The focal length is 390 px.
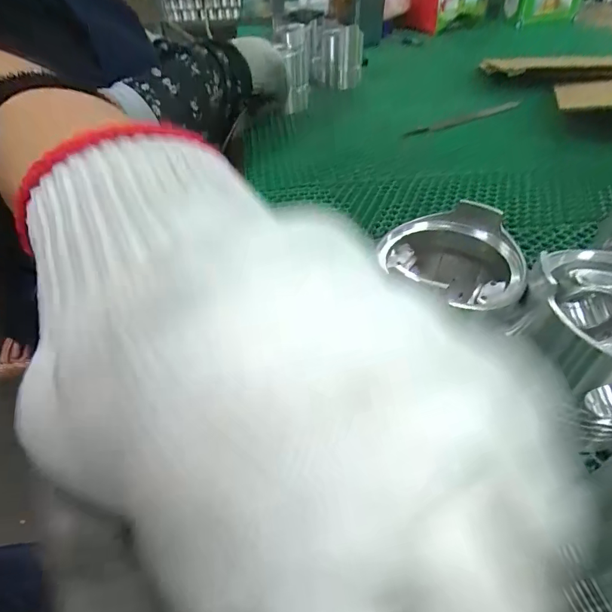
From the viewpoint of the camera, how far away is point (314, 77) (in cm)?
71.7

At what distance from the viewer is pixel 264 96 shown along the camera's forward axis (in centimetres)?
52.8

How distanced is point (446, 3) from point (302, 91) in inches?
27.29

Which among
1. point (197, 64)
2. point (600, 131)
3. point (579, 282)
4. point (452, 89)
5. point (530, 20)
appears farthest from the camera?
point (530, 20)

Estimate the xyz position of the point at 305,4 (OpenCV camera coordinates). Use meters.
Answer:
(-0.001, -0.948, 1.237)

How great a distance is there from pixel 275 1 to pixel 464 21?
0.615 metres

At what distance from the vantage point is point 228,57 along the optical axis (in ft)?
1.431

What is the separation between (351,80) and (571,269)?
2.087ft

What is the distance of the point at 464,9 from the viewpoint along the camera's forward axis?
1.028m

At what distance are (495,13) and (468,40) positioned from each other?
0.783 feet

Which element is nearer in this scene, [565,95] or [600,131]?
[600,131]

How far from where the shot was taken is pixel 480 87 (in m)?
0.691

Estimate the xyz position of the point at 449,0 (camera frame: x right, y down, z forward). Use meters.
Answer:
(0.372, -0.789, 1.016)

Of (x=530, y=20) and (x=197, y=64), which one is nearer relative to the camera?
(x=197, y=64)

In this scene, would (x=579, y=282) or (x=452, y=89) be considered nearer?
(x=579, y=282)

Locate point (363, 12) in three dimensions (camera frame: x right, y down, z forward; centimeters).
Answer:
(13.3, -68.6, 91.8)

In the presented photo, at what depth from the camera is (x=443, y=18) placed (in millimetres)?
1014

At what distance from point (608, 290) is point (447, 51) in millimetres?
955

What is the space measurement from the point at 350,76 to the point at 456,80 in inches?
15.70

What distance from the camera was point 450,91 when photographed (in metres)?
0.959

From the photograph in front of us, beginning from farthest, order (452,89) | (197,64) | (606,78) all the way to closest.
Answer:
(452,89) → (606,78) → (197,64)

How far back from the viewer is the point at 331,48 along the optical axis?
69.3cm

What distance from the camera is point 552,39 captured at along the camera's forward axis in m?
1.116
